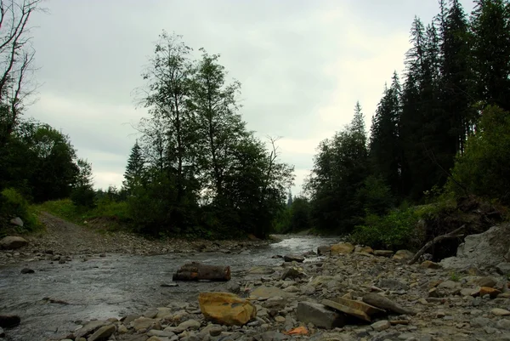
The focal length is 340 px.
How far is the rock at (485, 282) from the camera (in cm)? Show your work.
Edges: (476, 281), (496, 282)
True span: about 33.5 cm
Span in the image = sqrt((496 - 476)^2 + (282 - 281)^2) = 20 px
Depth = focal length * true span / span in the image = 340 * 33.5 / 20 = 569.5 cm
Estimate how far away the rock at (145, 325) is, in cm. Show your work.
Edges: (133, 327), (155, 319)
True span: about 36.7 cm
Span in the image = sqrt((155 - 133)^2 + (327 - 319)^2) = 23 px
Depth = focal length * true span / span in the image = 340 * 36.7 / 23 = 542.5 cm
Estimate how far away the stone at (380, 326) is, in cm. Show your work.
Edges: (371, 327), (390, 322)
True span: about 23.8 cm
Span in the image = sqrt((390 - 371)^2 + (327 - 322)^2) = 20 px
Depth = focal length * true span / span in the image = 340 * 23.8 / 20 = 404.6 cm
